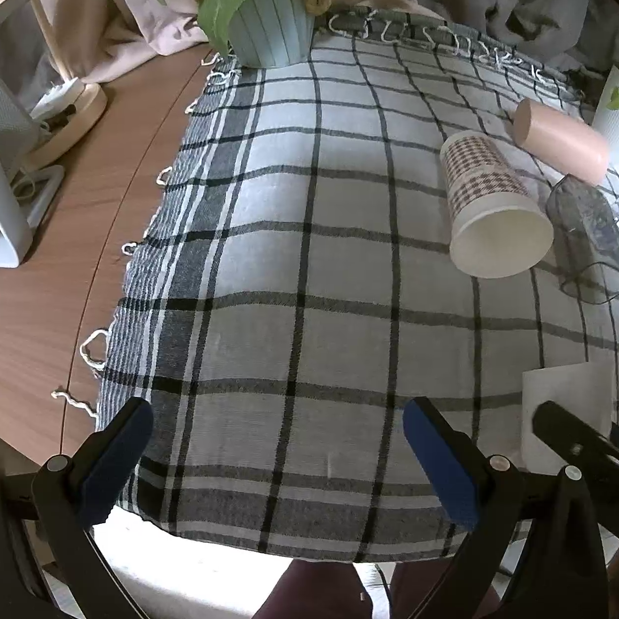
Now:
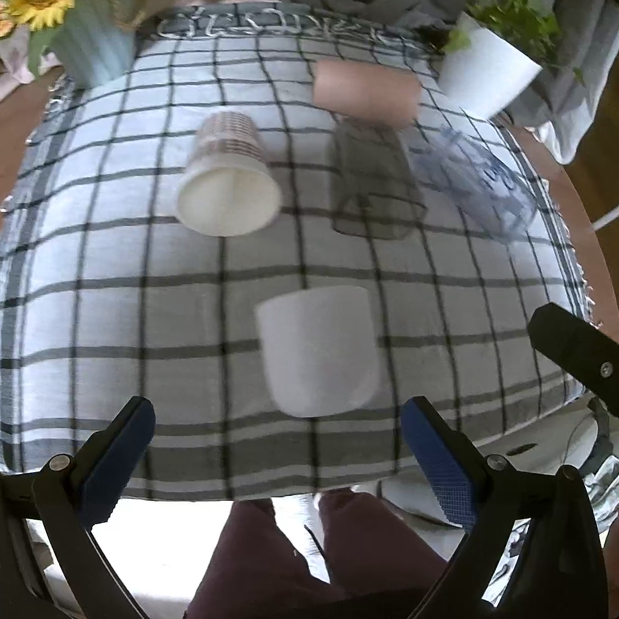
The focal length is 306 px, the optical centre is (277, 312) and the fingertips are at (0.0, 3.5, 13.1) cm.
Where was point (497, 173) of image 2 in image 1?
out of view
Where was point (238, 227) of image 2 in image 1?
[497, 271]
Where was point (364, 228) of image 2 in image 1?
[576, 289]
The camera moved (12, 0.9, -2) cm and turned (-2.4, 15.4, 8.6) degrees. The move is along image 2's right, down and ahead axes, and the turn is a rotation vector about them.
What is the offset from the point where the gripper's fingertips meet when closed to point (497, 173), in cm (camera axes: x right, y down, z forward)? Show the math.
In image 1: out of view, so can't triangulate
Estimated depth ~ 20.0 cm
Right of the camera ~ 19.6 cm
Down from the camera ~ -12.5 cm
From the fingertips = (right, down, depth) - fingertips = (19.6, -12.5, 20.0) - (0.0, 3.5, 13.1) = (19.6, -16.0, 6.9) cm
Between the fingers? no
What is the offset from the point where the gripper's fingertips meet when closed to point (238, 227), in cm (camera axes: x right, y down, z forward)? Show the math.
In image 1: (497, 271)
Lens distortion: too large to triangulate
Estimated depth ~ 22.1 cm
Right of the camera ~ -2.9 cm
Down from the camera ~ -6.4 cm
From the fingertips = (right, down, depth) - fingertips = (-2.9, -6.4, 22.1) - (0.0, 3.5, 13.1) = (-2.9, -9.9, 9.0) cm
Between the fingers? no
